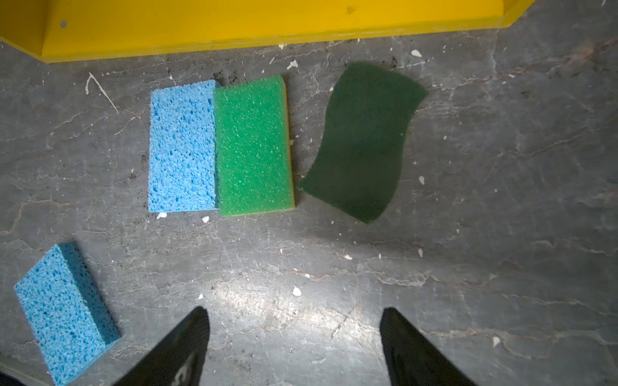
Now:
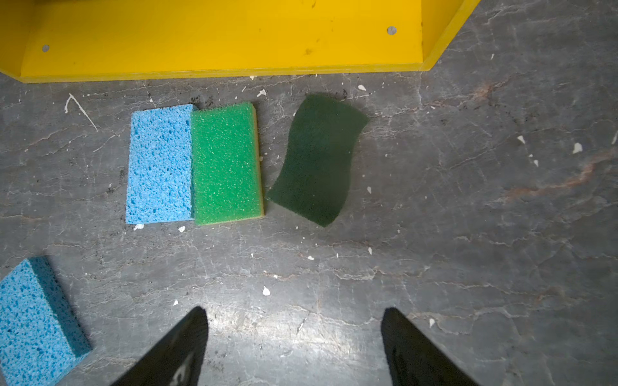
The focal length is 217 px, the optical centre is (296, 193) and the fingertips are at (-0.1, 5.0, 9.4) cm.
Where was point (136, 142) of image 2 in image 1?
[157, 125]
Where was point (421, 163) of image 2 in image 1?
[492, 148]
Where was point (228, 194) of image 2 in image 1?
[255, 183]
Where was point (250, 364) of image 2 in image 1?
[279, 367]
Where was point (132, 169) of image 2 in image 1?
[153, 153]
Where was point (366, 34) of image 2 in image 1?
out of view
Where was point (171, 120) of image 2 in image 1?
[192, 99]
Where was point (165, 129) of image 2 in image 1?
[186, 109]
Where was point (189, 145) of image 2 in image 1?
[212, 127]
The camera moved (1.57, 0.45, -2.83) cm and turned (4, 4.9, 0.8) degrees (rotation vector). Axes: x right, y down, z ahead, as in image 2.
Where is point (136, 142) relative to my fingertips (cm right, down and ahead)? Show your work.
In image 1: (157, 125)
Lens distortion: small
Without the rotation = (157, 125) rotated by (-4, -4.9, -0.8) degrees = (131, 140)
Disparity in x = 131 − 136 = -5 px, too small to triangulate
Estimated depth ≈ 24.2 cm
Right of the camera ≈ -17.7 cm
Down from the camera ≈ -5.3 cm
From the fingertips = (right, down, depth) − fingertips = (-17.7, -5.3, 24.2) − (-0.1, 5.0, 9.4) = (-17.6, -10.3, 14.8) cm
Between the fingers? no
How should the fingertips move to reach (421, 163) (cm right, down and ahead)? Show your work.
In image 1: (492, 148)
Lens distortion: small
Without the rotation = (492, 148) rotated by (-4, -4.9, -0.8) degrees = (458, 164)
Disparity in x = 458 − 421 = 37 px
Pixels from centre = 458 − 296 = 162 px
Depth = (focal length × move right − pixels from centre × move ahead) / disparity = (217 × 1.57 − 162 × (-2.83)) / 37 = (340.69 − (-458.46)) / 37 = 799.15 / 37 = 21.6 cm
Right of the camera ≈ 12.5 cm
Down from the camera ≈ -2.8 cm
From the fingertips = (right, down, depth) − fingertips = (12.5, -2.8, 21.6) − (-0.1, 5.0, 9.4) = (12.6, -7.8, 12.2) cm
Between the fingers? no
